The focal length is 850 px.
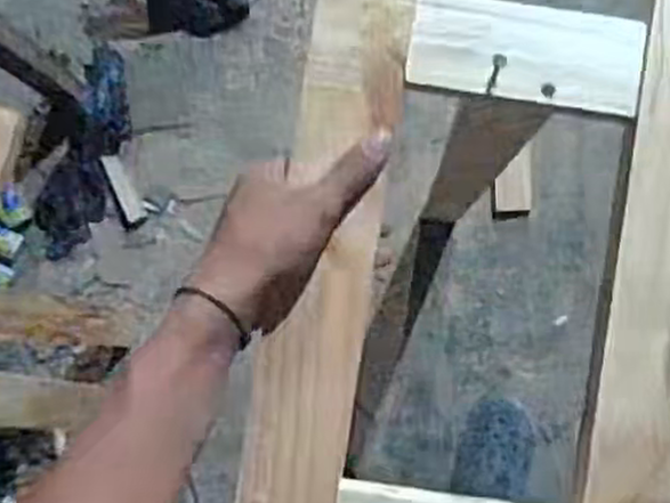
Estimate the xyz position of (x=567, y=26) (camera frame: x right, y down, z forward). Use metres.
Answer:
(0.151, -0.145, 0.528)

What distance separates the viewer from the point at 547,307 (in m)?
0.724

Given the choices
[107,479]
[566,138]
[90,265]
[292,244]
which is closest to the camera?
[107,479]

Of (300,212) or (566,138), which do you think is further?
(566,138)

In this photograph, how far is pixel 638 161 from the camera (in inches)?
19.66

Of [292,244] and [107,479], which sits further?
[292,244]

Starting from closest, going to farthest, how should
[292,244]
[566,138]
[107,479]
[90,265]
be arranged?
[107,479]
[292,244]
[566,138]
[90,265]

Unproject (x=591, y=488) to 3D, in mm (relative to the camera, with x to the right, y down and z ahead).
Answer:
(154, 142, 495)

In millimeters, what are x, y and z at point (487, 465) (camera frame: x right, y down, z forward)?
(132, 184, 720)

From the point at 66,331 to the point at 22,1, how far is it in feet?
2.073

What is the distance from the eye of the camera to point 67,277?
149.8 centimetres

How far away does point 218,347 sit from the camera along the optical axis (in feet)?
1.473

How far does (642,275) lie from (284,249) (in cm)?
21.4

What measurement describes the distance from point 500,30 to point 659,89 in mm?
106

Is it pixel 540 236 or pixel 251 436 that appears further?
pixel 540 236

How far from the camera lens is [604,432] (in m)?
0.495

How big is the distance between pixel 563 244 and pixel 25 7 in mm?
1153

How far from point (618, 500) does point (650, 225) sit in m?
0.166

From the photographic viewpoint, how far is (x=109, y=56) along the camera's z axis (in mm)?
1471

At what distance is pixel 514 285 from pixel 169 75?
2.938ft

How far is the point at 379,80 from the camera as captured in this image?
512 millimetres

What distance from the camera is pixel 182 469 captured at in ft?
1.452

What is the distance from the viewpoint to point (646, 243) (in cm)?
49.6
